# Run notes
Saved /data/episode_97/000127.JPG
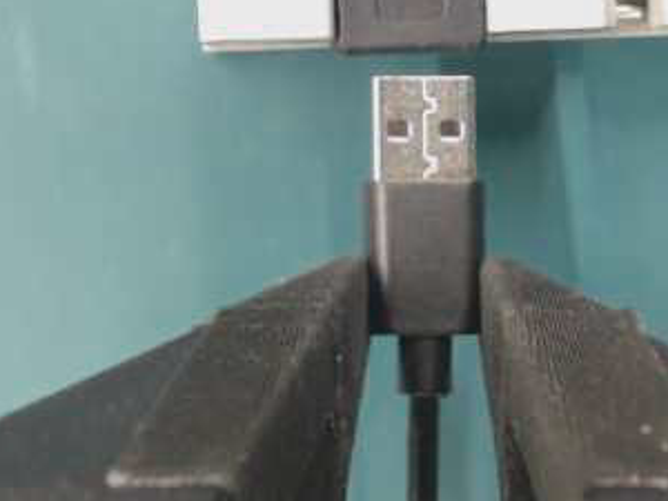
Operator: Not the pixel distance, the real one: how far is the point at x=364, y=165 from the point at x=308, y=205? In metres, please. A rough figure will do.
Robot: 0.01 m
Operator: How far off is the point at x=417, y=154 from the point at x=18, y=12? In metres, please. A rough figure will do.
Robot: 0.05 m
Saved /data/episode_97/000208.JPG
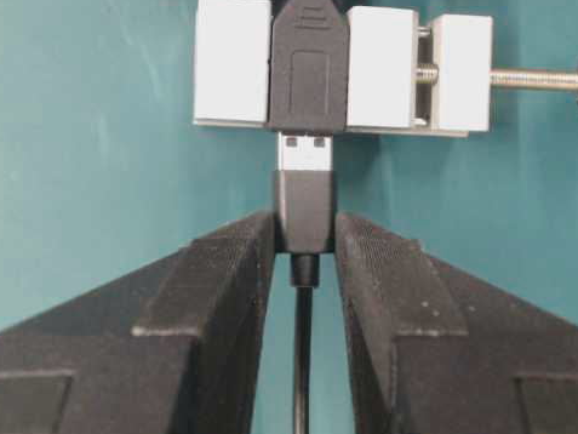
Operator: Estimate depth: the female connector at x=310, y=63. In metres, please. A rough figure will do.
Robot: 0.17 m
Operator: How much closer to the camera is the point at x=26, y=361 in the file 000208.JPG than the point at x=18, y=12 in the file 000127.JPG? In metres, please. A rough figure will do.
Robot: 0.10 m
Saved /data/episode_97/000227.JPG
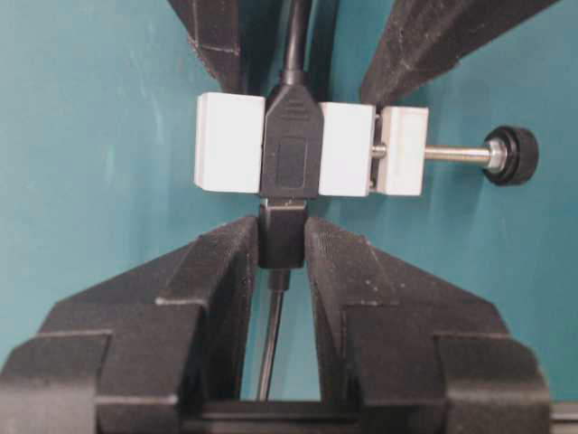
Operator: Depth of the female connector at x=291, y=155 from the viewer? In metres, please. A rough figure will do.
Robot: 0.16 m
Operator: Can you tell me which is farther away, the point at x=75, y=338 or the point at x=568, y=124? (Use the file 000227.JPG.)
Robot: the point at x=568, y=124
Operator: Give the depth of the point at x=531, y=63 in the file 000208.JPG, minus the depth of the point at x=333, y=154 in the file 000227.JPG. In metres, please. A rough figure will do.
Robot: 0.03 m
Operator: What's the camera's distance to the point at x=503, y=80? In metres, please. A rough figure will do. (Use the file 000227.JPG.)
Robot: 0.19 m
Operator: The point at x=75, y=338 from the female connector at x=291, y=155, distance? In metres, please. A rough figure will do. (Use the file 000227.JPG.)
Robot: 0.10 m
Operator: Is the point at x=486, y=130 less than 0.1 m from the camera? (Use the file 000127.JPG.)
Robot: no
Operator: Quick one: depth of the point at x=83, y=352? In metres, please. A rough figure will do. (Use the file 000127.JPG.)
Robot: 0.18 m
